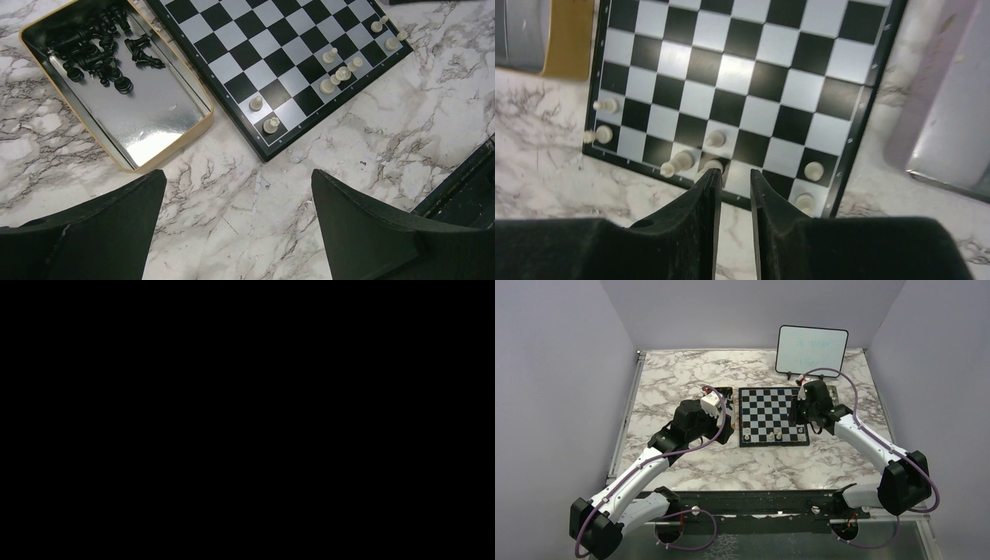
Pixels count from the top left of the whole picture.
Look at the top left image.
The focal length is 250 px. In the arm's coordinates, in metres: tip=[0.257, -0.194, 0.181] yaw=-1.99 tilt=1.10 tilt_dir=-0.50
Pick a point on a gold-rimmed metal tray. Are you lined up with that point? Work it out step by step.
Gold-rimmed metal tray: pixel (146, 116)
Spot straight below the gripper: (223, 187)
Offset right in the picture ~ -0.096 m
Offset up in the picture ~ 0.084 m
Picture right, in the arm's axes = (cos(yaw), sin(yaw)) = (cos(-1.99), sin(-1.99)) = (-0.407, -0.913)
Picture up, in the arm's axes = (-sin(yaw), cos(yaw)) = (0.913, -0.407)
Move = offset right * picture right + offset up * picture up = -0.096 * (-0.407, -0.913) + 0.084 * (0.913, -0.407) = (0.116, 0.053) m
Goal = tip + move = (0.257, -0.194) + (0.116, 0.053) = (0.373, -0.141) m
Distance to move = sqrt(0.116**2 + 0.053**2) = 0.128 m
Lined up (within 0.02 m)? 0.128 >= 0.02, so no
